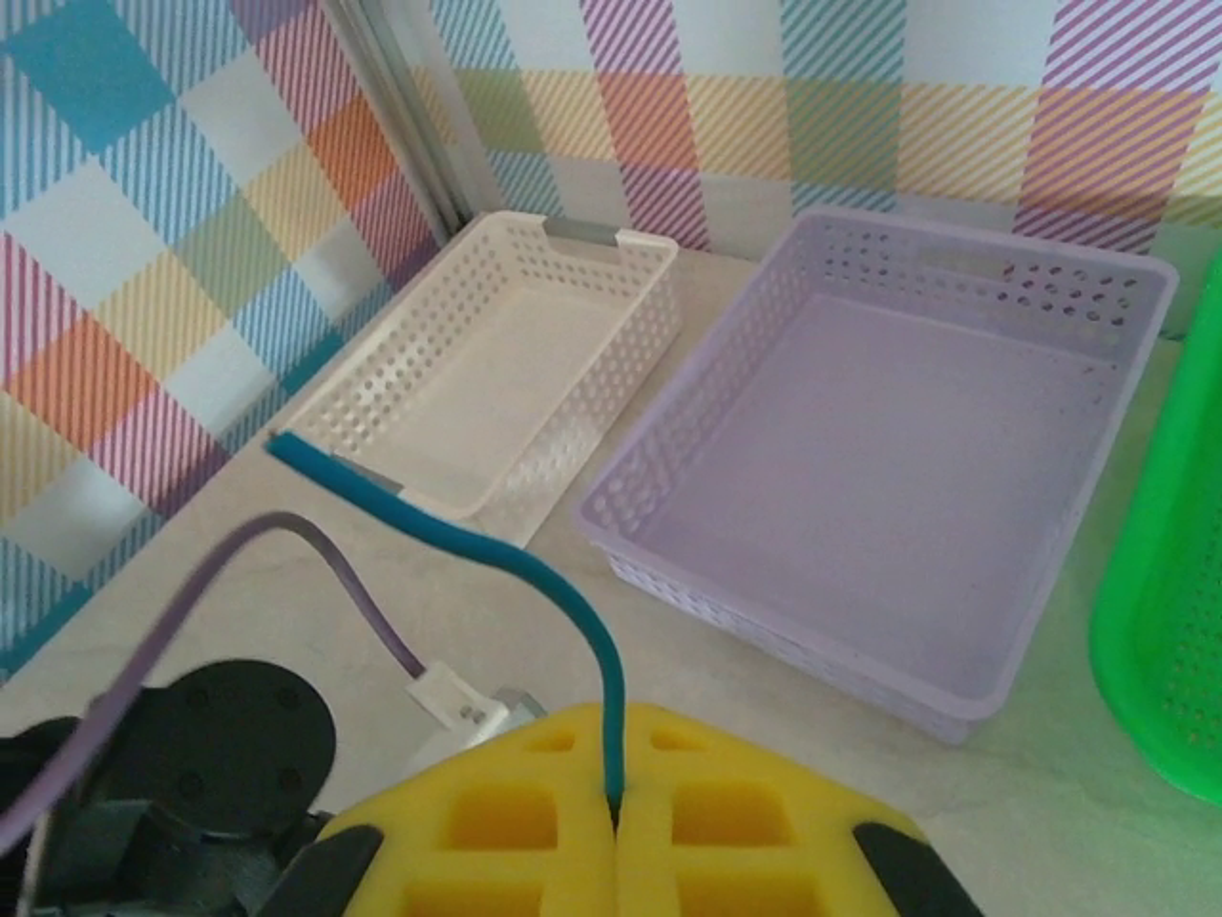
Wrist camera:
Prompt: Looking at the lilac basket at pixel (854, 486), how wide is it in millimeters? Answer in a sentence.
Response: The physical width of the lilac basket at pixel (854, 486) comes out to 257 mm.

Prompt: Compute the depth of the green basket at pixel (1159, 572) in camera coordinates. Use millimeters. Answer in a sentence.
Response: The camera depth at the green basket at pixel (1159, 572) is 354 mm.

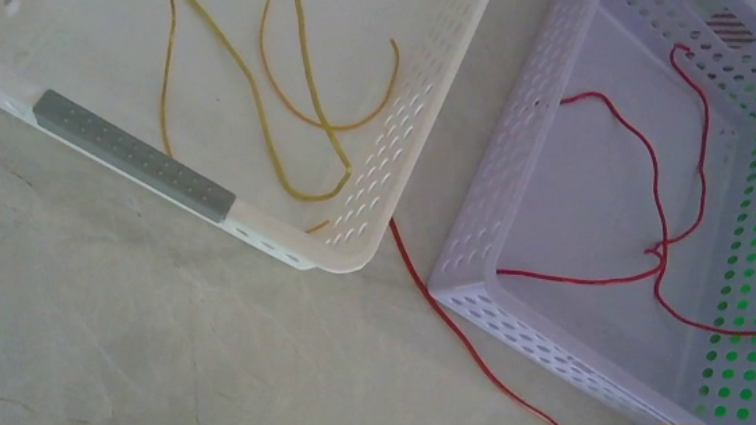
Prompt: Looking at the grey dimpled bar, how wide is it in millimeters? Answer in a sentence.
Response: The physical width of the grey dimpled bar comes out to 13 mm.

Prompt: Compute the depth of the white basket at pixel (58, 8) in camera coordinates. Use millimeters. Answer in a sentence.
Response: The camera depth at the white basket at pixel (58, 8) is 276 mm.

